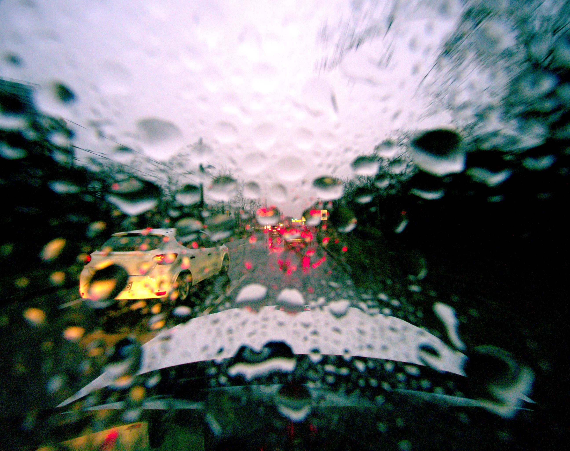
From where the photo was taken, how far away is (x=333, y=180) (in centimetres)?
3519

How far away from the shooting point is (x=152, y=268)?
3442mm

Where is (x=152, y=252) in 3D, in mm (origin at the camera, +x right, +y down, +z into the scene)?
(-2282, 460, 3568)

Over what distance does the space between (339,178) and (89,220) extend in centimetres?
4288

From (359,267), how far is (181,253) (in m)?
5.40

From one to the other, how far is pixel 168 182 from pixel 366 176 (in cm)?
1309

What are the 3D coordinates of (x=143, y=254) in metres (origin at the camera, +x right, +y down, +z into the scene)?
(-2.34, 0.48, 3.44)

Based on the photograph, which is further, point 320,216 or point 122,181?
point 320,216

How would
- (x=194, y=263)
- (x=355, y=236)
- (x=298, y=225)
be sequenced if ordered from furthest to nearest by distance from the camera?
(x=355, y=236) → (x=298, y=225) → (x=194, y=263)

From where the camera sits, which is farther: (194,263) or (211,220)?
(211,220)

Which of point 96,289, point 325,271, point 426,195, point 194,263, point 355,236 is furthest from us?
point 325,271

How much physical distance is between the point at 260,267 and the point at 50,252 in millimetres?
15595

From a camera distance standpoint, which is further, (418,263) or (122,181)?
(122,181)

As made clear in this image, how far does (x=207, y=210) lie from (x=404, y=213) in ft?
75.2

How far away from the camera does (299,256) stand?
13.7 m

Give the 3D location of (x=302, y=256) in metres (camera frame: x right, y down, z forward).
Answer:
(0.89, 2.07, 13.71)

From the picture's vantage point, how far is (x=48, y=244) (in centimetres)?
2377

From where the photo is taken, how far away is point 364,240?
1449cm

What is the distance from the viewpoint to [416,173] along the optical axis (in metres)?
11.3

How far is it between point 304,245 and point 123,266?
1110cm

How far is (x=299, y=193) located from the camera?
36332mm

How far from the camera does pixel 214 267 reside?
590 cm

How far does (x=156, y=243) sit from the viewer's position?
369cm
